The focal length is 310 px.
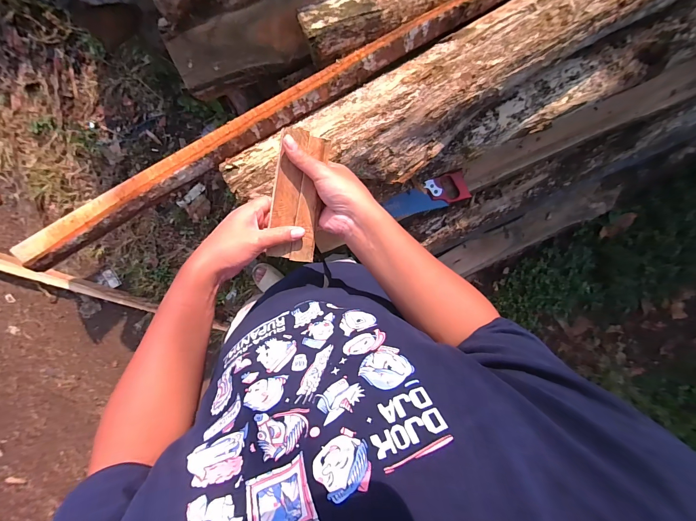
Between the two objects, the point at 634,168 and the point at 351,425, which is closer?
the point at 351,425

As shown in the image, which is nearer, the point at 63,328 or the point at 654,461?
the point at 654,461

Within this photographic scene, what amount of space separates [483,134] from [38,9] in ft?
5.567

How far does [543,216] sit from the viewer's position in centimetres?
118.8

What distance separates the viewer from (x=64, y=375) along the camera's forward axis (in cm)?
157.3

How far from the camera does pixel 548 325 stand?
1.491 metres

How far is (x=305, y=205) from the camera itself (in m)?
0.431

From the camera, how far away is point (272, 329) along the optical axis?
37.0 centimetres

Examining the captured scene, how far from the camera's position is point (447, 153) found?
2.438 ft

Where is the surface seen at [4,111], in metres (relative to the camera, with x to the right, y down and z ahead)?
(-1.451, -0.630, 1.307)

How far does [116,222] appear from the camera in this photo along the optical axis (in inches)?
23.48

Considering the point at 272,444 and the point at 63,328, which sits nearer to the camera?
the point at 272,444

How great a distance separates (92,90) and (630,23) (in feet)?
5.870

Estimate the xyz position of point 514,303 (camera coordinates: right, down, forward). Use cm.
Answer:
(78.6, 20.4, 145.8)

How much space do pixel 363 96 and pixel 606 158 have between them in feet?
2.700

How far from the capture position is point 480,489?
0.178m

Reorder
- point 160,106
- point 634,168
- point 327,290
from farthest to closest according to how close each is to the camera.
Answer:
point 160,106 → point 634,168 → point 327,290

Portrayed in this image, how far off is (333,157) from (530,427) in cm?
52.8

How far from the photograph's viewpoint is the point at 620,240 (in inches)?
54.71

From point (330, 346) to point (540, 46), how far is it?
27.39 inches

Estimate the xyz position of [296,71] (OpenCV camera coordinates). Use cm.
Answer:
(-11.8, -43.7, 71.4)

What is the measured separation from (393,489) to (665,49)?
108.2 cm

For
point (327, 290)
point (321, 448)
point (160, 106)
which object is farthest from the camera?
point (160, 106)
